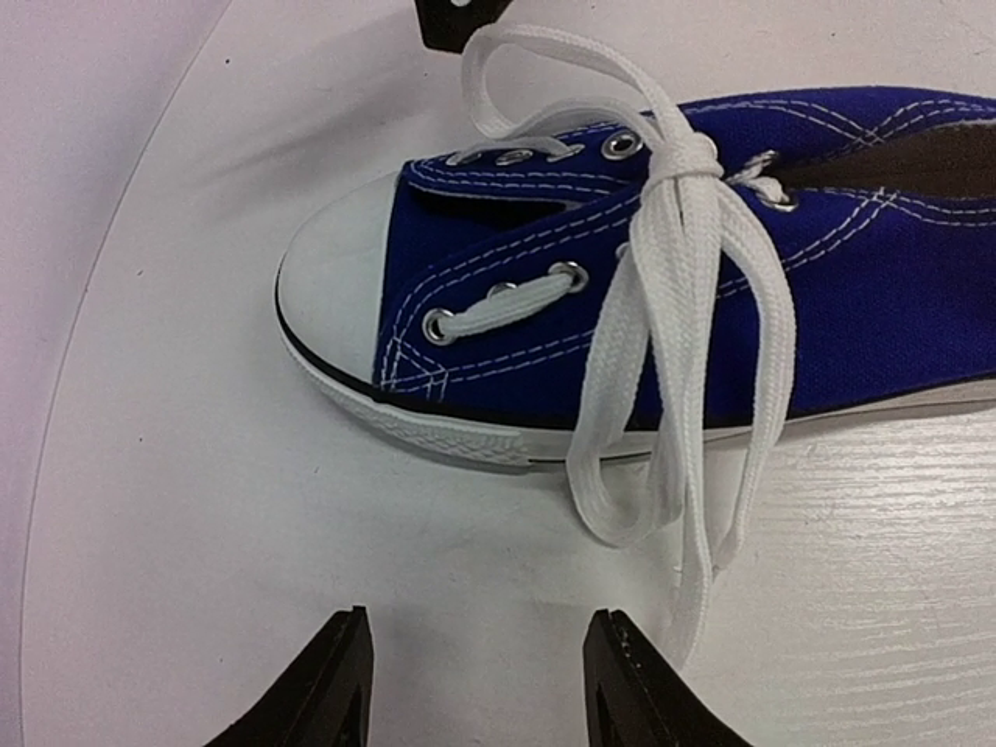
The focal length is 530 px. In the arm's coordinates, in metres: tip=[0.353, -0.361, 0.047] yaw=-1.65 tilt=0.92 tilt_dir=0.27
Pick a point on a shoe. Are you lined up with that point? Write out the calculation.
Shoe: at (478, 302)
Spot straight below the gripper: (555, 615)
Offset right in the image ≈ -0.003 m
Offset up in the image ≈ 0.073 m
Image right, in the arm's axes = (cos(yaw), sin(yaw)) = (cos(-1.65), sin(-1.65)) = (-0.079, -0.997)
Image up, in the arm's axes = (-sin(yaw), cos(yaw)) = (0.997, -0.079)
Move = offset right * image right + offset up * image up = -0.003 * (-0.079, -0.997) + 0.073 * (0.997, -0.079) = (0.073, -0.003) m
Goal = tip + move = (0.353, -0.361) + (0.073, -0.003) = (0.426, -0.364) m
Distance to move = sqrt(0.073^2 + (-0.003)^2) = 0.073 m
Lined up (within 0.02 m)? 0.073 >= 0.02, so no
